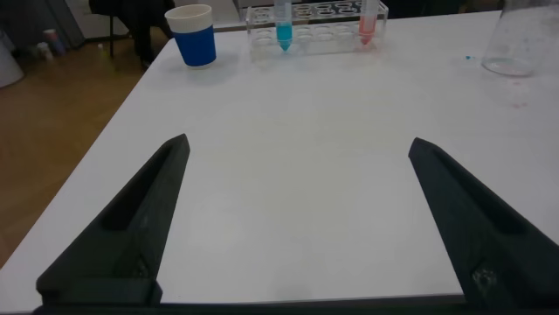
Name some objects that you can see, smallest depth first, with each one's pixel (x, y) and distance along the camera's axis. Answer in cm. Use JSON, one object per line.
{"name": "clear glass beaker", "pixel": [525, 31], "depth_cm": 36.9}
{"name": "blue and white paper cup", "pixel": [191, 25], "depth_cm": 44.9}
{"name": "tube with blue liquid", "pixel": [287, 20], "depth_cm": 47.9}
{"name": "tube with red liquid", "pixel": [365, 25], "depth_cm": 48.7}
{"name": "clear plastic tube rack", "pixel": [328, 27], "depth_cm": 58.6}

